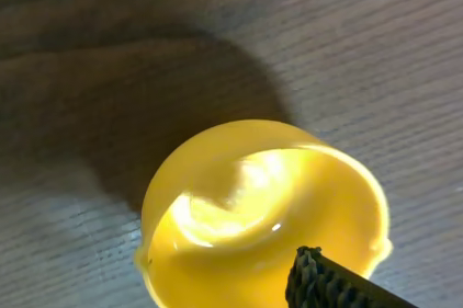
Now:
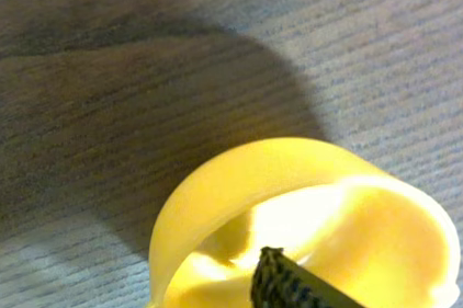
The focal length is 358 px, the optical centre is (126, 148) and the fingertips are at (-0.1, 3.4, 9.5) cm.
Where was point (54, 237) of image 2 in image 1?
[62, 207]
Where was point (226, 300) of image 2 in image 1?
[207, 260]
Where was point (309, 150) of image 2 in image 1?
[270, 128]
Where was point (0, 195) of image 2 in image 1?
[18, 170]
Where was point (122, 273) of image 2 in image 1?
[121, 239]
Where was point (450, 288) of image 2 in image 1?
[384, 242]
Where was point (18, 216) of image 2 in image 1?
[32, 188]
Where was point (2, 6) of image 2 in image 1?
[23, 12]
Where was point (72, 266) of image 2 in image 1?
[78, 231]
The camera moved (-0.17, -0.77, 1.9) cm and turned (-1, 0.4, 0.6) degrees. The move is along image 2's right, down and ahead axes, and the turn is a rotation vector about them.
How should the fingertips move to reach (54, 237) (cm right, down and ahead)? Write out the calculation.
Same point in image 1: (62, 207)
Lens distortion: small
With the camera's turn undone = (62, 207) rotated by (1, -0.4, -0.6) degrees = (60, 201)
Disparity in y = 201 - 237 = -36 px
Pixels from centre = 201 - 148 = 53 px
Depth = (focal length * move down - pixels from centre * move ahead) / disparity = (358 * (-0.77) - 53 * 1.9) / (-36) = (-275.66 - 100.7) / (-36) = -376.36 / (-36) = 10.5 cm
Right of the camera = (x - centre x) * depth / focal length = (54 - 126) * 10.5 / 358 = -2.1 cm
Down from the camera = (y - centre y) * depth / focal length = (237 - 148) * 10.5 / 358 = 2.6 cm
From the fingertips = (right, down, depth) - fingertips = (-2.1, 2.6, 10.5) - (-0.1, 3.4, 9.5) = (-2.0, -0.8, 1.0) cm
Would the fingertips close on that exact spot? maybe
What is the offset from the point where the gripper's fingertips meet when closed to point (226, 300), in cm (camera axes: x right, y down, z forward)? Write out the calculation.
Same point in image 1: (207, 260)
Lens distortion: small
With the camera's turn undone = (207, 260) rotated by (1, -0.4, -0.6) degrees = (205, 252)
Disparity in y = 252 - 300 = -48 px
Pixels from centre = 252 - 148 = 104 px
Depth = (focal length * move down - pixels from centre * move ahead) / disparity = (358 * (-0.77) - 104 * 1.9) / (-48) = (-275.66 - 197.6) / (-48) = -473.26 / (-48) = 9.9 cm
Right of the camera = (x - centre x) * depth / focal length = (226 - 126) * 9.9 / 358 = 2.8 cm
Down from the camera = (y - centre y) * depth / focal length = (300 - 148) * 9.9 / 358 = 4.2 cm
From the fingertips = (right, down, depth) - fingertips = (2.8, 4.2, 9.9) - (-0.1, 3.4, 9.5) = (2.9, 0.8, 0.4) cm
Would the fingertips close on that exact spot? maybe
